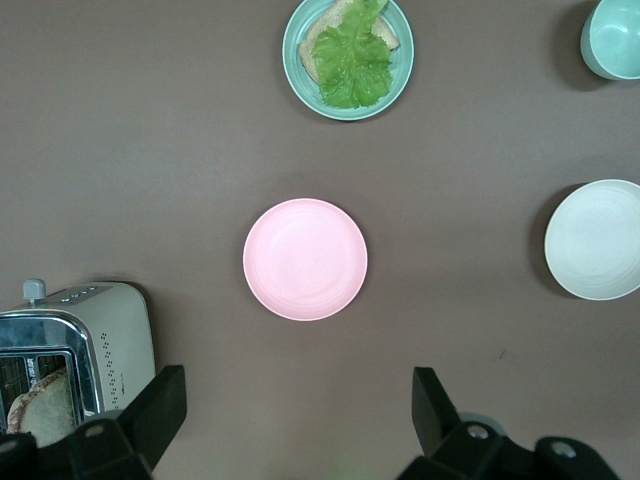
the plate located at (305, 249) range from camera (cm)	64.5
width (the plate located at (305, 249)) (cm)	20.0
